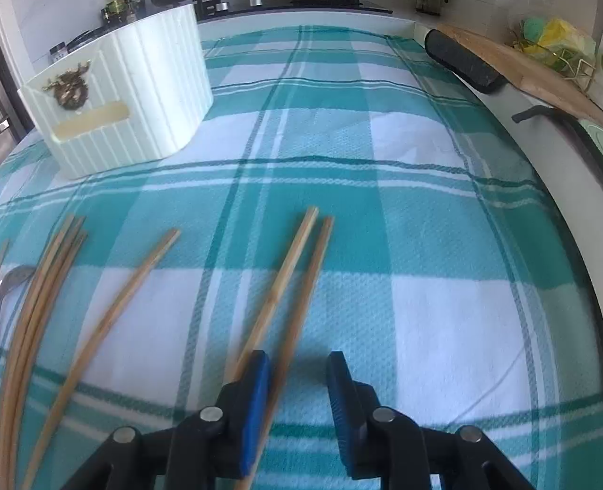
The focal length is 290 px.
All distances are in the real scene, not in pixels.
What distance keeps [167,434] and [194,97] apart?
269 millimetres

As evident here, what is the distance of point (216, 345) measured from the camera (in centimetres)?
12.8

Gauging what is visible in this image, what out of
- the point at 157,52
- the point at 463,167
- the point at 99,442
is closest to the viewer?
the point at 99,442

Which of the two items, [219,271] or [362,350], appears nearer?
[362,350]

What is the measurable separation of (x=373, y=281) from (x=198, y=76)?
25.1cm

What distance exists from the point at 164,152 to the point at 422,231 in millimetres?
212

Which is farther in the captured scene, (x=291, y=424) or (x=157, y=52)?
(x=157, y=52)

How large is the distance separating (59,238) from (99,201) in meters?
0.05

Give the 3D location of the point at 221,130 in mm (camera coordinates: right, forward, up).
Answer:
(-72, 246, 107)

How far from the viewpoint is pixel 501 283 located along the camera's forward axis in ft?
0.46

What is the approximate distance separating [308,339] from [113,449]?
0.314 feet

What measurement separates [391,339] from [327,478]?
0.07m

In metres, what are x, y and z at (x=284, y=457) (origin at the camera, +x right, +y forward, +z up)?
(-0.007, 0.096, -0.086)

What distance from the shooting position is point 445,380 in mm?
112

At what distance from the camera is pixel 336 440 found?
0.328 feet

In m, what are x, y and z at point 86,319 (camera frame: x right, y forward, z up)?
(-0.131, 0.137, -0.040)

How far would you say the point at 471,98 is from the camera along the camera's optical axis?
0.30 meters

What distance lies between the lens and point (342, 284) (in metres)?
0.15

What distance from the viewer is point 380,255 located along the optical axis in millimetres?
155

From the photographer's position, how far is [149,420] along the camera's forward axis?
10.5 centimetres

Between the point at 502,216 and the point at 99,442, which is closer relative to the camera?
the point at 99,442

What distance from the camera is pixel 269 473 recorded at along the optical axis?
9.2cm

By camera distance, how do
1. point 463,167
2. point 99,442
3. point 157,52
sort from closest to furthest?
point 99,442
point 157,52
point 463,167
